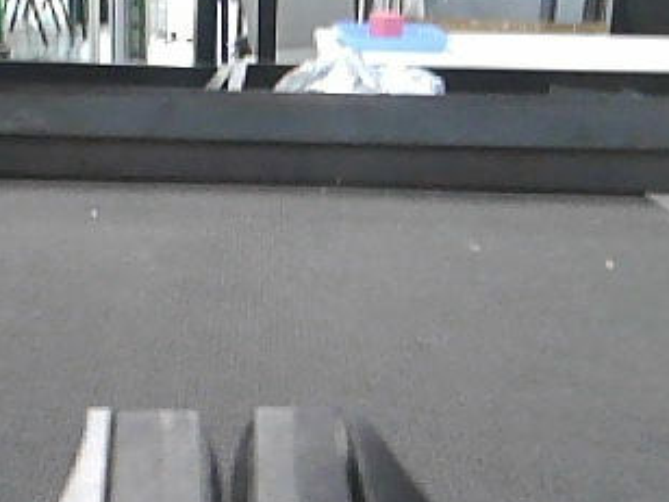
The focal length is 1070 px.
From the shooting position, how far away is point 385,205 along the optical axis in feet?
2.930

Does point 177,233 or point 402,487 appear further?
point 177,233

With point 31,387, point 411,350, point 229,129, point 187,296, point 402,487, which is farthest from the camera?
point 229,129

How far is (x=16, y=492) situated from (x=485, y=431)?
220 millimetres

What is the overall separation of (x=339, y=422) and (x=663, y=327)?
1.948 ft

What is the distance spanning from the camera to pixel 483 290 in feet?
2.344

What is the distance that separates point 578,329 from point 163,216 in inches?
13.38

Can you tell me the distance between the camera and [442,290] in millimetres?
711

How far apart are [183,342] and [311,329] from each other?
3.03 inches

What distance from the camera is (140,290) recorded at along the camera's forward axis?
2.252ft

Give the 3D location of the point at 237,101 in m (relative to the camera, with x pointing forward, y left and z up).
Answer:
(0.936, 0.084, 0.132)

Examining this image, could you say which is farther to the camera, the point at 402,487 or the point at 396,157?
the point at 396,157

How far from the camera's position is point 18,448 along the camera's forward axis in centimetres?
48.6

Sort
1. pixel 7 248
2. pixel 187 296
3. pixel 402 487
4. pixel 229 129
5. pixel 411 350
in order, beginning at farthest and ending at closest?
pixel 229 129 → pixel 7 248 → pixel 187 296 → pixel 411 350 → pixel 402 487

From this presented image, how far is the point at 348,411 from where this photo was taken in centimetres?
54.0

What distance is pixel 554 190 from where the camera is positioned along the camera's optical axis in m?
0.958

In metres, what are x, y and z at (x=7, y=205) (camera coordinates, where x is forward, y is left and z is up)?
(0.852, 0.264, 0.037)

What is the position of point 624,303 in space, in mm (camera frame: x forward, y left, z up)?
(706, -181, -32)

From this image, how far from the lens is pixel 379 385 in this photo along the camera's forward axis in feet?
1.865

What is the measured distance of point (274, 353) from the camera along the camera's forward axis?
601mm

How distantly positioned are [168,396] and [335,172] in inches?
16.89

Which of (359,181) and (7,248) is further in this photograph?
(359,181)

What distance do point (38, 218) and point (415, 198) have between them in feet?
1.032
